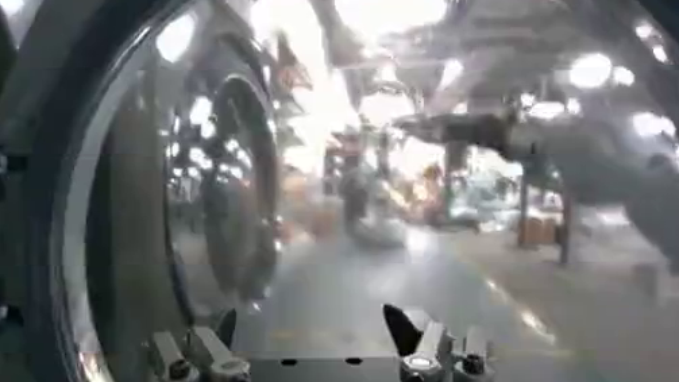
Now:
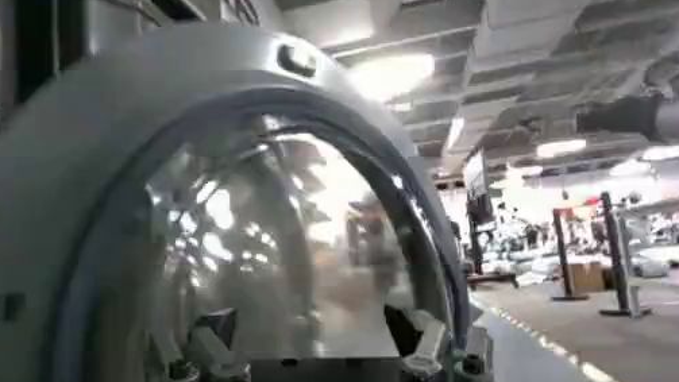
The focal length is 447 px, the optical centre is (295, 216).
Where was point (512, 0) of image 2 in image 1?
out of view
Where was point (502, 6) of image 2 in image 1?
out of view
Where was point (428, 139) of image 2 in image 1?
[420, 79]
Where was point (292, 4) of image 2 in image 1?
out of view
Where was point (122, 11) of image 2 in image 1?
out of view
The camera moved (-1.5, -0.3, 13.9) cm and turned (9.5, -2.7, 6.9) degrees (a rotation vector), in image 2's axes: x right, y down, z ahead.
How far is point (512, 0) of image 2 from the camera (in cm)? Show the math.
In image 1: out of view, so can't triangulate
Estimated depth ≈ 490.1 cm
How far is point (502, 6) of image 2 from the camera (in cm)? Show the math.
In image 1: out of view, so can't triangulate
Estimated depth ≈ 498.9 cm
